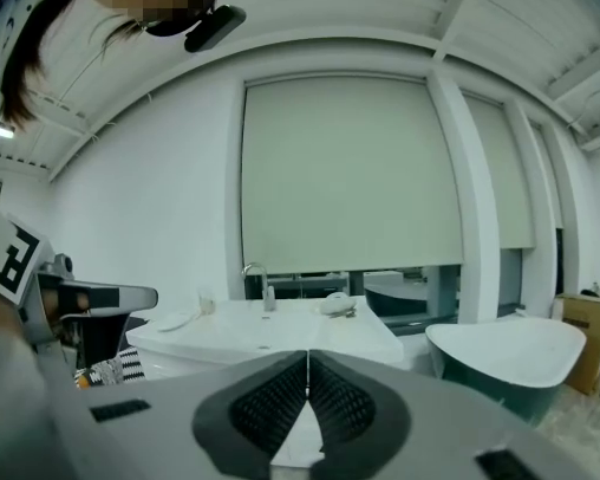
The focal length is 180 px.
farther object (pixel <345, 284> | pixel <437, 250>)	pixel <345, 284>
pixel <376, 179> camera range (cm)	110
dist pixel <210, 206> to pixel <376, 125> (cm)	126
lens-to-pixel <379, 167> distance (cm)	110
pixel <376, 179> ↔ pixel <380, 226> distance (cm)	32
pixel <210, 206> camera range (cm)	106
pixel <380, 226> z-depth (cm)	107
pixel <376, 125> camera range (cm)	113
